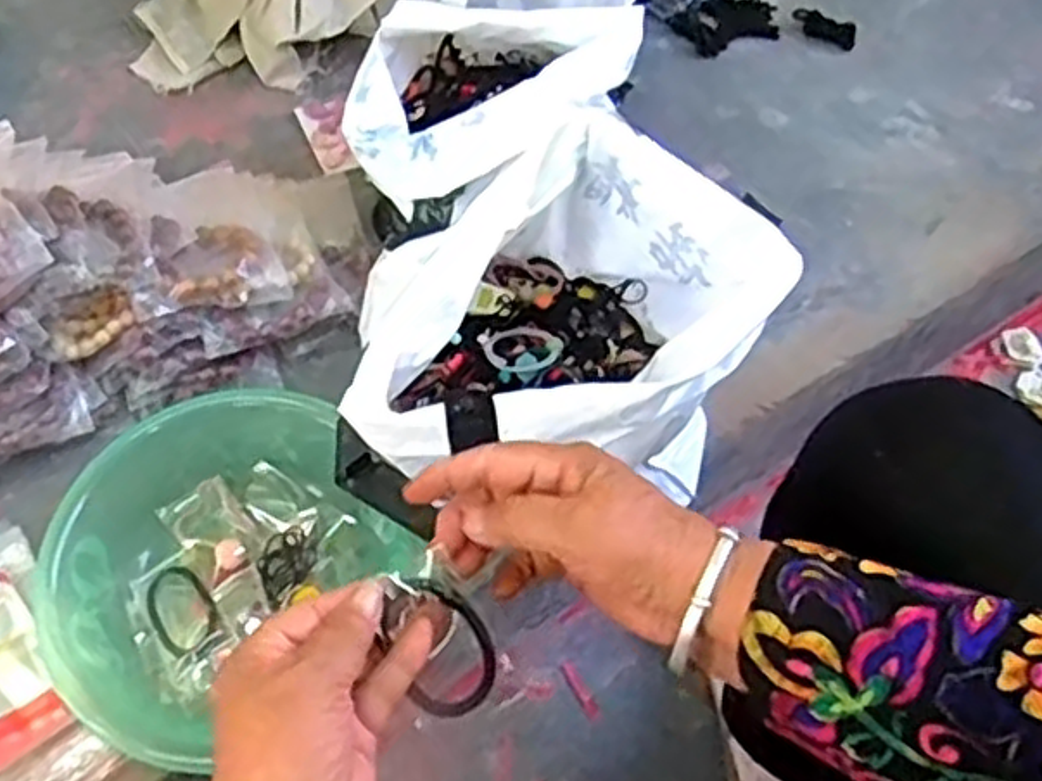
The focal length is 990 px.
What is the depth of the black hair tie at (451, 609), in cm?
43.3
